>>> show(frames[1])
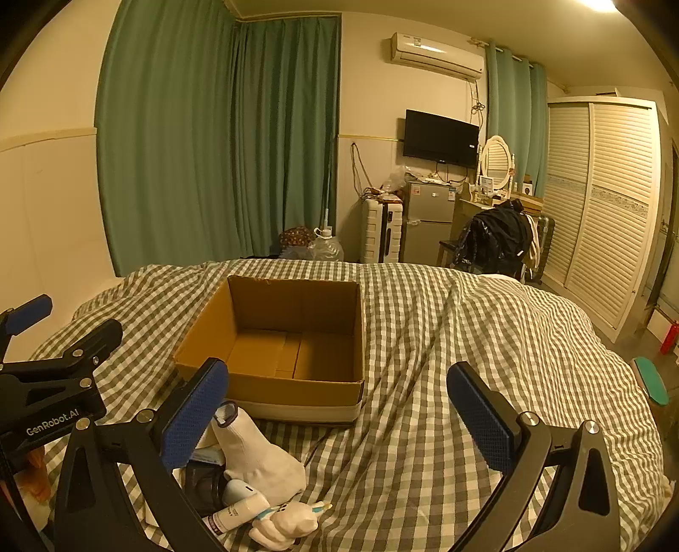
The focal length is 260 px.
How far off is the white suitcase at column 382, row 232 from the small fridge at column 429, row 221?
1.3 feet.
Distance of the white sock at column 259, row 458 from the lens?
0.7 feet.
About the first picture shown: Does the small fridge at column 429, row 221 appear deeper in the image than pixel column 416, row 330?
Yes.
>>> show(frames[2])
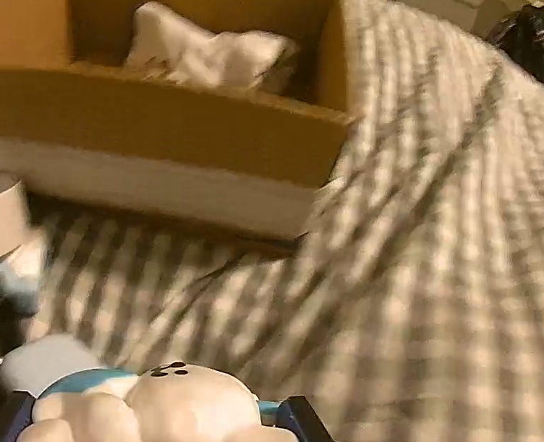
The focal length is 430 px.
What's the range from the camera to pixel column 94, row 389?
0.3 feet.
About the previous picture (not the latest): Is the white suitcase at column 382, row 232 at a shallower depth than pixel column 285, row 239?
Yes.
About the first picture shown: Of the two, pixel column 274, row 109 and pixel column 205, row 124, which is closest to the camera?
Pixel column 205, row 124.
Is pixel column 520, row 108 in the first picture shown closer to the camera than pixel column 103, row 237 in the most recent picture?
No.
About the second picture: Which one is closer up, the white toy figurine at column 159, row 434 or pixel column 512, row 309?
The white toy figurine at column 159, row 434.
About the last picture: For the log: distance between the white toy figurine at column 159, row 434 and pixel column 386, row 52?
1.3 feet.
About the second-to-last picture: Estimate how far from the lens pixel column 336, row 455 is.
0.9 feet.
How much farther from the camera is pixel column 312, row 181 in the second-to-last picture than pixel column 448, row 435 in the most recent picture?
7.0 feet.
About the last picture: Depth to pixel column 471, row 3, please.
5.4 feet.
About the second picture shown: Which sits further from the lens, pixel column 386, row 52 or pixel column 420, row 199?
Pixel column 386, row 52.
